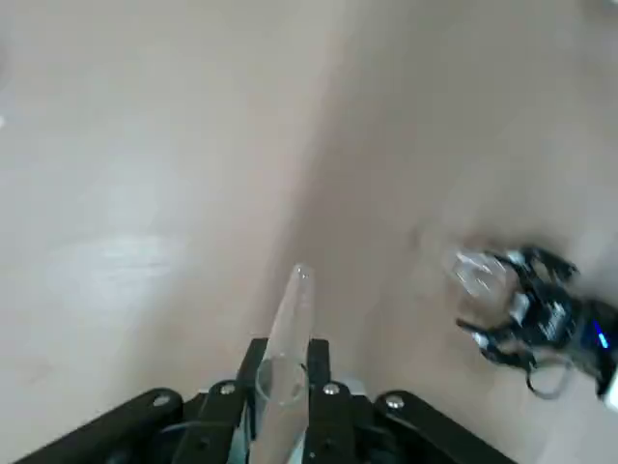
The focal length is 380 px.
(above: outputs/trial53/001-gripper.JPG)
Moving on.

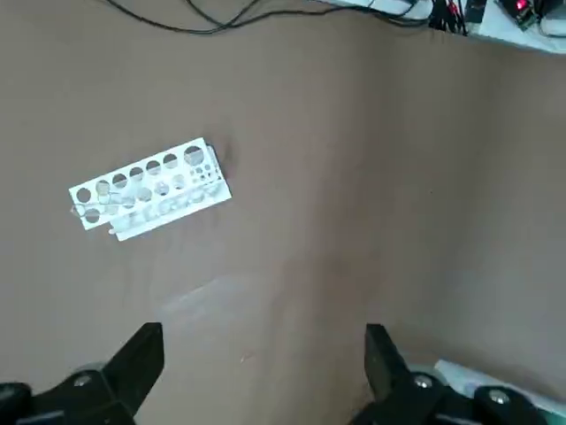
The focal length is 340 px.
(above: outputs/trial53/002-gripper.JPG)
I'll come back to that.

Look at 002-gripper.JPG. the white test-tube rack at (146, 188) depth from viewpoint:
20.6 in.
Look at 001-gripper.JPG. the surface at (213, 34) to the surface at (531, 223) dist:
17.9 in.
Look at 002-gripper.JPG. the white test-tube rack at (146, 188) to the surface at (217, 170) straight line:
5.3 in.
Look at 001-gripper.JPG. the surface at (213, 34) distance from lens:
16.2 in.
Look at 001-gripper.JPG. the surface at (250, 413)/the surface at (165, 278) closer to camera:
The surface at (250, 413).
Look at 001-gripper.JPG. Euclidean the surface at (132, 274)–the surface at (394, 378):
14.7 in.
